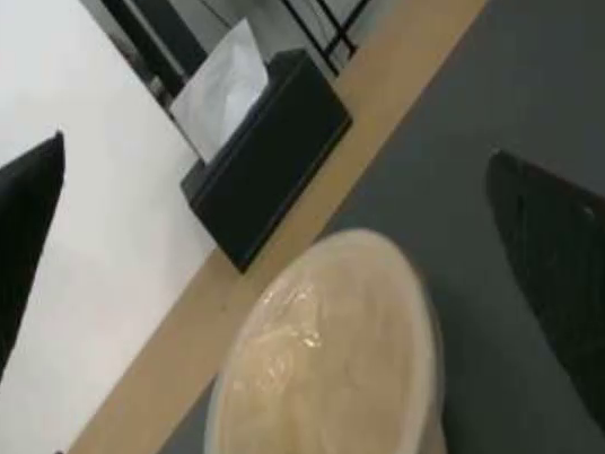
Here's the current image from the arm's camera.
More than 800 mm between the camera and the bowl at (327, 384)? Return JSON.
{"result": false}
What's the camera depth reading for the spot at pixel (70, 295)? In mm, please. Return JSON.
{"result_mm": 740}
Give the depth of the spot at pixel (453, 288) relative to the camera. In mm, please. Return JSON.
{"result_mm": 380}
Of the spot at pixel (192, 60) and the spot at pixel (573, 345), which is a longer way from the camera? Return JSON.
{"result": "spot at pixel (192, 60)"}
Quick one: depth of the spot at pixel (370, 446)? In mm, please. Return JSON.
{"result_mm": 324}
